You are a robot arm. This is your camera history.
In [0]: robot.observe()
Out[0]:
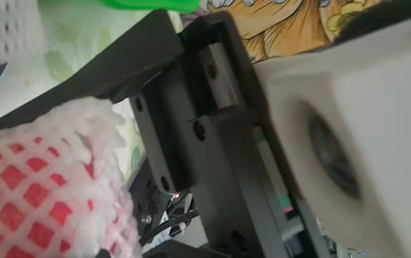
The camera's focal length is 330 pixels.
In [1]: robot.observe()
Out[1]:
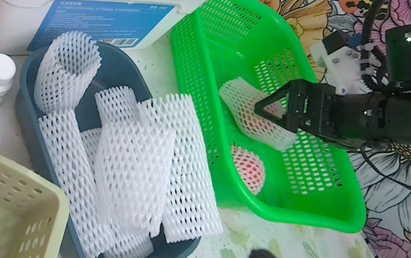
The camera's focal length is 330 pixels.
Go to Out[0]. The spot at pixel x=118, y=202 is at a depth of 0.105 m.
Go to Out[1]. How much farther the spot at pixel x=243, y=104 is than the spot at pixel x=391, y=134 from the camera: 0.101 m.
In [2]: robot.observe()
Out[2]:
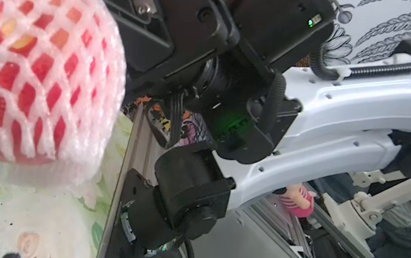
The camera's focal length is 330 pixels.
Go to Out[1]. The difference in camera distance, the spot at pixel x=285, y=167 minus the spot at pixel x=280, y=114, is 0.088 m.
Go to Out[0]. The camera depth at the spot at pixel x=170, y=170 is 0.165 m.
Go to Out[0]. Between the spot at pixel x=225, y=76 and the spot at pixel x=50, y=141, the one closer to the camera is the spot at pixel x=50, y=141.
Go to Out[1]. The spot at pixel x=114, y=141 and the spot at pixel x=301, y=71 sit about 0.433 m from each other.
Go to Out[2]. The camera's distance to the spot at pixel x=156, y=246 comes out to 0.441 m.
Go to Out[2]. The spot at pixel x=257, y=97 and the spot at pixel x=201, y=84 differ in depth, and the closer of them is the spot at pixel x=201, y=84.
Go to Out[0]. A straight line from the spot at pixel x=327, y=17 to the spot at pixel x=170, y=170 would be 0.563 m long.
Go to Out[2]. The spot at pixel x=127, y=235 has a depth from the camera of 0.436 m.
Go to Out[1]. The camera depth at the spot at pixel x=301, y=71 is 0.666 m.
